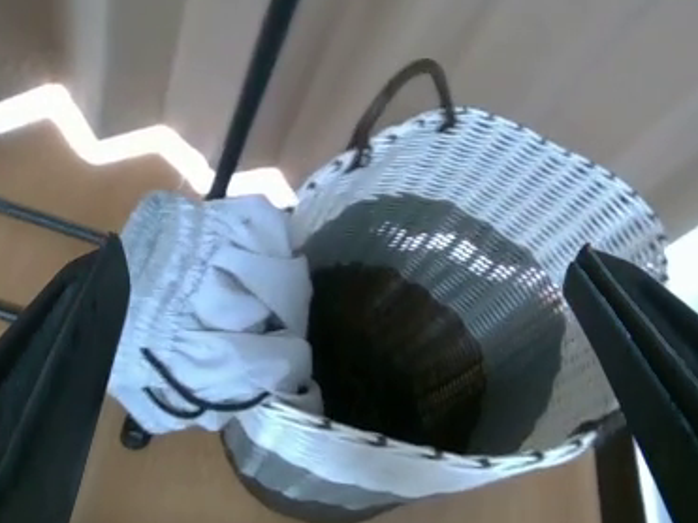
In this image, the depth of pixel column 405, row 296 is roughly thirty-six inches.
In this photo, of pixel column 666, row 326 and pixel column 441, row 251, the one closer to the camera is pixel column 666, row 326.
Pixel column 198, row 333 has a depth from the camera of fifteen inches.
Pixel column 102, row 347 lies at roughly seven inches from the camera.
